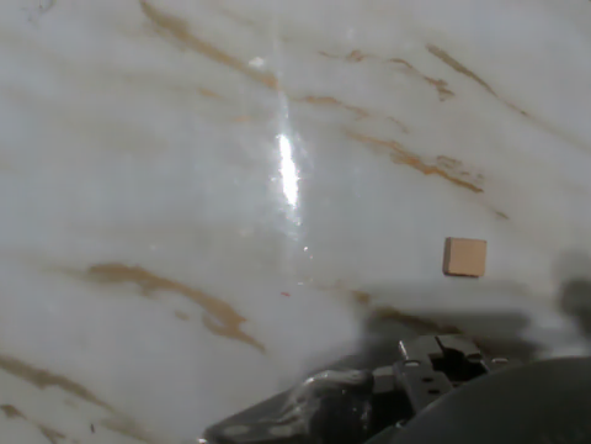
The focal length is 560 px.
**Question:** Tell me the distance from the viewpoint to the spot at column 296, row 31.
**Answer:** 33 cm

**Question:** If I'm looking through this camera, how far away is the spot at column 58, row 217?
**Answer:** 33 cm

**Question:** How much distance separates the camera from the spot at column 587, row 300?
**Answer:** 32 cm

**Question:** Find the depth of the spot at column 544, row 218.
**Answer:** 32 cm

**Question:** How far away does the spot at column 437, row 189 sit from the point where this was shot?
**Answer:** 33 cm

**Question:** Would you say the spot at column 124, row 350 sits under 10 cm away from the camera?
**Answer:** No

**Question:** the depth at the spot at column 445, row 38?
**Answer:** 33 cm

